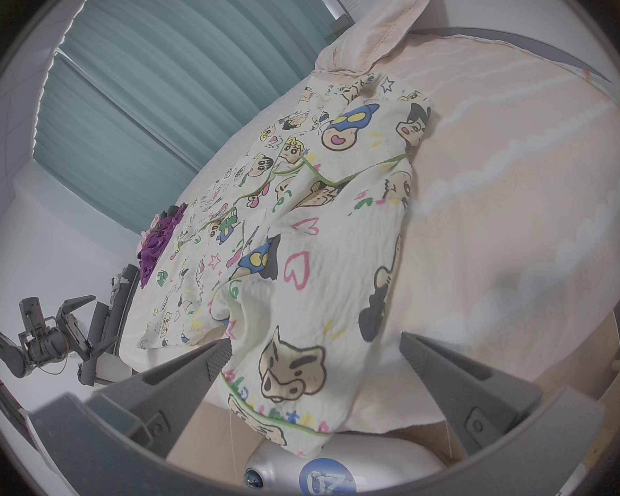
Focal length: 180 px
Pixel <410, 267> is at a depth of 9.1 cm.
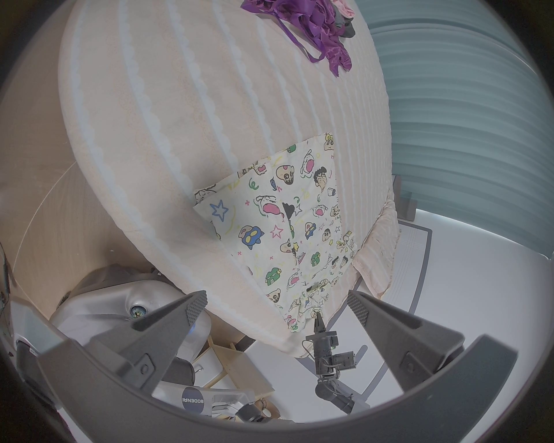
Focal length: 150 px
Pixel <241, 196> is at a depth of 20.6 cm.
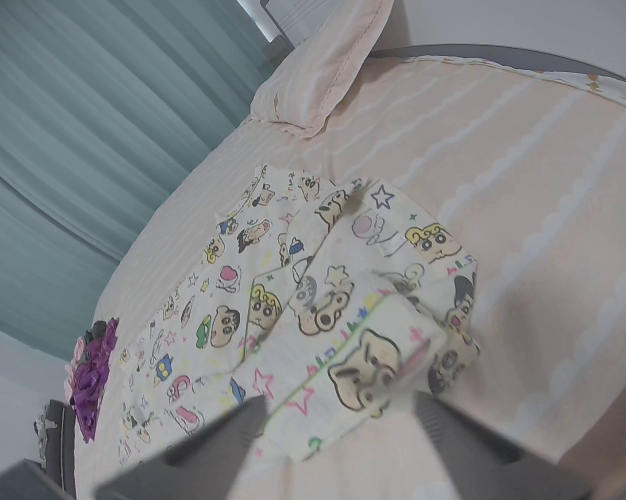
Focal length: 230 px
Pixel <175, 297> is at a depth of 39.0 cm.
